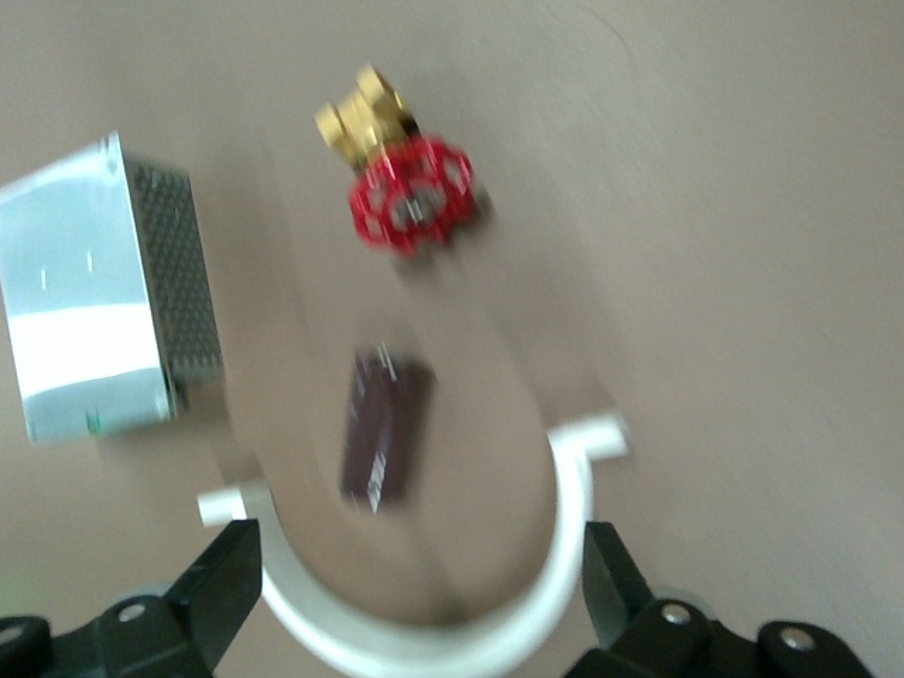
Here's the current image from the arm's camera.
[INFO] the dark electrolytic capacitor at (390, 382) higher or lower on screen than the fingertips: Higher.
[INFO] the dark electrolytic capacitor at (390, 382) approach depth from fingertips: 67 mm.
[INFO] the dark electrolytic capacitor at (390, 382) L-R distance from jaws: Left by 17 mm.
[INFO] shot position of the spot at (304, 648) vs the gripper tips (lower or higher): Lower.
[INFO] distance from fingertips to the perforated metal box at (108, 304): 195 mm.
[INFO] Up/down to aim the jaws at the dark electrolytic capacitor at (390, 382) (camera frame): Up.
